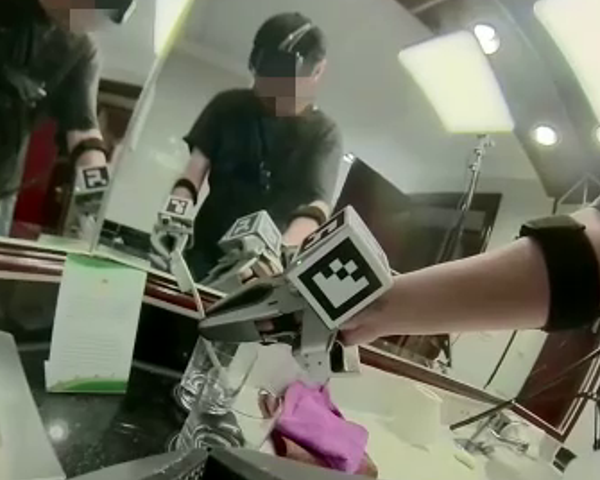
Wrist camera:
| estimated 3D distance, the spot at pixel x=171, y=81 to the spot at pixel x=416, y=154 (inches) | 69.8 |
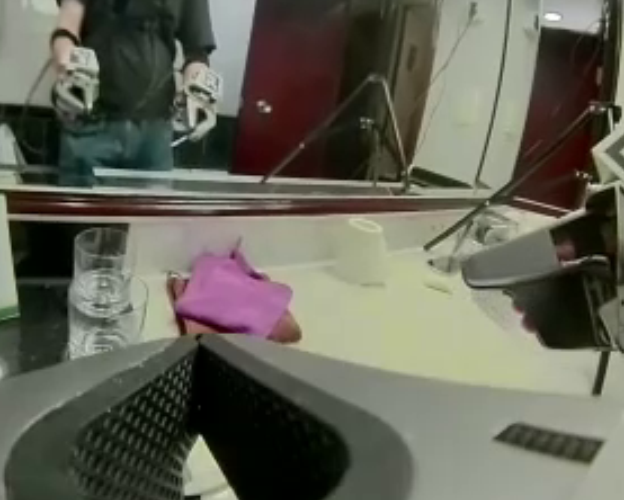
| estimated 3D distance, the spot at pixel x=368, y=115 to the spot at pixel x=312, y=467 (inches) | 43.1 |
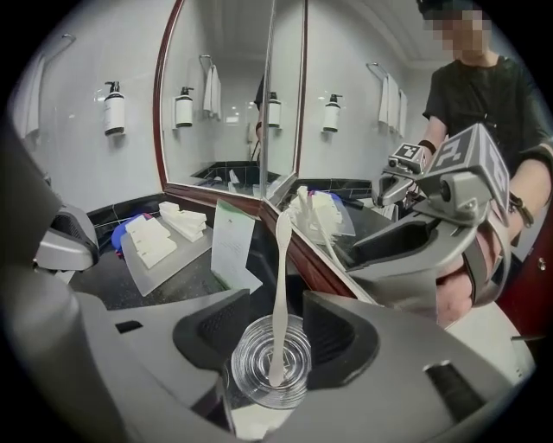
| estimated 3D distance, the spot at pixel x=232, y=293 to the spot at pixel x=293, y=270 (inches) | 2.8 |
